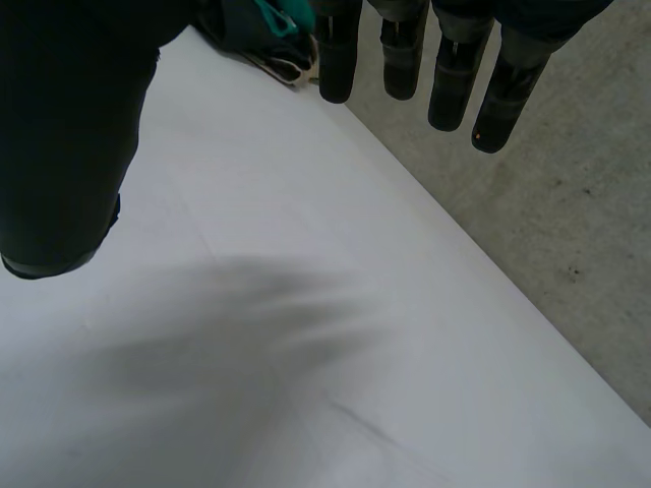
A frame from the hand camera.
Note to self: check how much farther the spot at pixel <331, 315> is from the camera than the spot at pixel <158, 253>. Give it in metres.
about 0.054 meters
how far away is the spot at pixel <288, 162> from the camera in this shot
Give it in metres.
about 0.404 meters
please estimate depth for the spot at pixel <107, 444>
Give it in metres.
about 0.130 meters
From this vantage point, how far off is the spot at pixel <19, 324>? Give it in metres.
about 0.140 meters
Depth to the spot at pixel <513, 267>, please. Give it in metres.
about 0.638 meters
